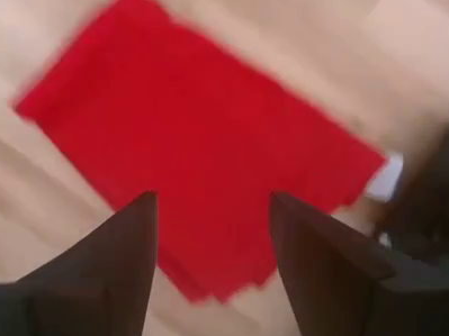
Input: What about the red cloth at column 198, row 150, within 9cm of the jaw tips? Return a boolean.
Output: false
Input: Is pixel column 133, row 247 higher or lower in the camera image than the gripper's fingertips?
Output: lower
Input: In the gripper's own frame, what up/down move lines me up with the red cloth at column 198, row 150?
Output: down 4.4cm
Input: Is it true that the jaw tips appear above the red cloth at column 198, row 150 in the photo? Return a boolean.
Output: false
